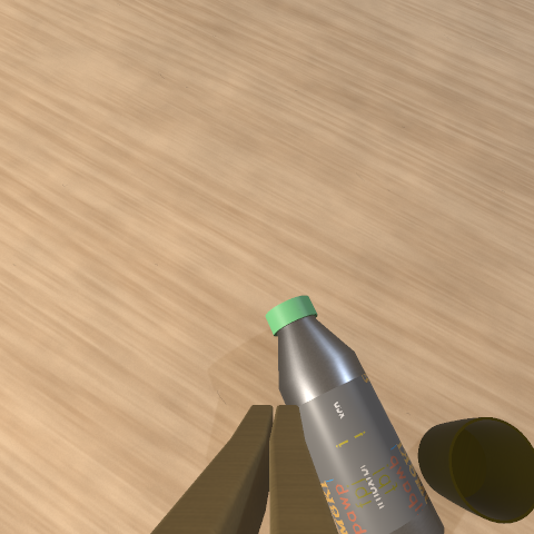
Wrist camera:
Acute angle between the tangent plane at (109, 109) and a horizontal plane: 0°
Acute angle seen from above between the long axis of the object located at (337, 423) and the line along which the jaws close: 65°
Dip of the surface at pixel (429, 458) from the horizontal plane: 87°
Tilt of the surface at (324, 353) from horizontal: 26°
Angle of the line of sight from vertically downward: 22°
